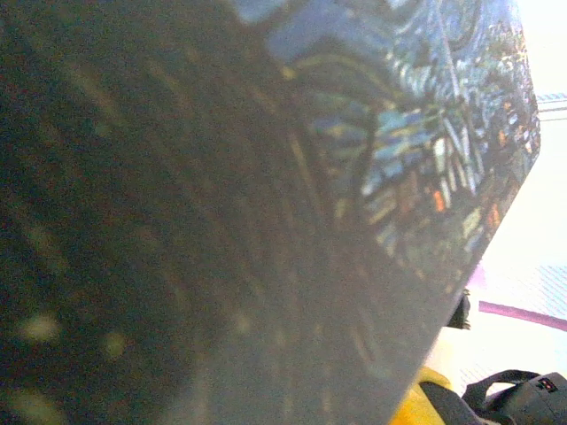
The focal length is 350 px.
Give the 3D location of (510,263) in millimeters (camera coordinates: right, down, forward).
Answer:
(431, 92, 639)

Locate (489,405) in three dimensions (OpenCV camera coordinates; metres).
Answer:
(0.129, 0.118, 0.211)

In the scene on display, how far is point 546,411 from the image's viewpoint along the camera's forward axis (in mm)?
202

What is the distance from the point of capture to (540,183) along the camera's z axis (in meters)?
0.667

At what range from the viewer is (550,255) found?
0.624 m

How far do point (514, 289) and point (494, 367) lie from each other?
5.66 inches

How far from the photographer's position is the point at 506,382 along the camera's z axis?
0.215m

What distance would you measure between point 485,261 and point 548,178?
206mm

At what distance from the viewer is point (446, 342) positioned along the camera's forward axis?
0.616ft

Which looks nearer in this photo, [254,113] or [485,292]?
[254,113]

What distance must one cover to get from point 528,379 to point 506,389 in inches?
0.67

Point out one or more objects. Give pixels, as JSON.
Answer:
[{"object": "tin", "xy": [399, 133]}]

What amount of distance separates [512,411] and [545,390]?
25 millimetres

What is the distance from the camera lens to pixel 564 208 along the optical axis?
25.20 inches

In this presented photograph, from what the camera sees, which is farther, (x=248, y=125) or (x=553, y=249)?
(x=553, y=249)

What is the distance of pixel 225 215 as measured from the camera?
0.043 metres

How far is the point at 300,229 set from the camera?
0.048 metres

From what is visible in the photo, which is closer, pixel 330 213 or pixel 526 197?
pixel 330 213
